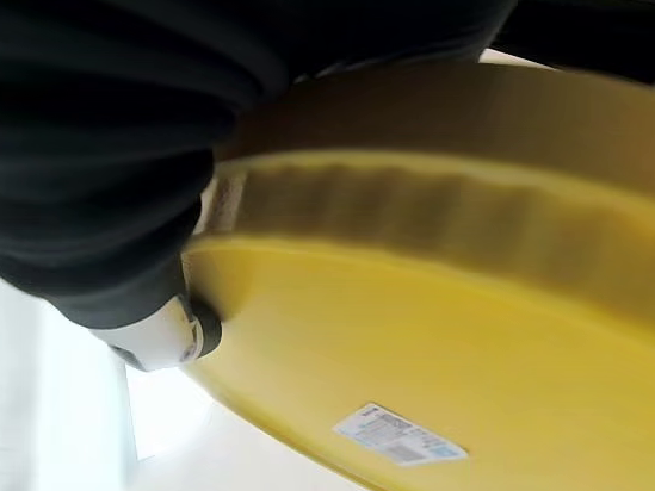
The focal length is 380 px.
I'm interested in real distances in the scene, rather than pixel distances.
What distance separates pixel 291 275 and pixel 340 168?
40 mm

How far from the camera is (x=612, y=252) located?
5.4cm

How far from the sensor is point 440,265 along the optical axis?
58 mm

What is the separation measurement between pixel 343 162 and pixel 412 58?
0.02 m

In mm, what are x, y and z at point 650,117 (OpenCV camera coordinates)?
(43, -17, 57)

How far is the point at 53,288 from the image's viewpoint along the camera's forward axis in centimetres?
6.1

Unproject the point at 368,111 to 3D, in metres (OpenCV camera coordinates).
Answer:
(0.007, -0.023, 0.067)

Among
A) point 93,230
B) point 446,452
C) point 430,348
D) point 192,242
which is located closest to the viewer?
point 93,230

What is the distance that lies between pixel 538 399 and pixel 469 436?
1.59 inches

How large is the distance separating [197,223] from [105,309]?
0.03 metres

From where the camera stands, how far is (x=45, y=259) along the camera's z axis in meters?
0.05

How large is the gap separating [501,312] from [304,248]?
48 mm

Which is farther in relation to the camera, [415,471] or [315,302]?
[415,471]

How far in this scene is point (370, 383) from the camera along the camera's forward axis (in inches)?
5.35

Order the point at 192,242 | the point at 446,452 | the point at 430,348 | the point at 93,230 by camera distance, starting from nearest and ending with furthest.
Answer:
the point at 93,230, the point at 192,242, the point at 430,348, the point at 446,452

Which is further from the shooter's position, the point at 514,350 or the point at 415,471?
the point at 415,471

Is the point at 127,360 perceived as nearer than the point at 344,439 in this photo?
Yes

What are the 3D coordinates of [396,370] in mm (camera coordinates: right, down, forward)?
(22, 40, 122)

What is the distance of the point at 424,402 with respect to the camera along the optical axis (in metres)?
0.13

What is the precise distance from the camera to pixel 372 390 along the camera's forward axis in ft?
0.45

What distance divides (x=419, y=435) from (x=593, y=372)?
8.3 cm

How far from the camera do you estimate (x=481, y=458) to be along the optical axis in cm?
15.2

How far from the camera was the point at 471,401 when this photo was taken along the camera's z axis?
123mm
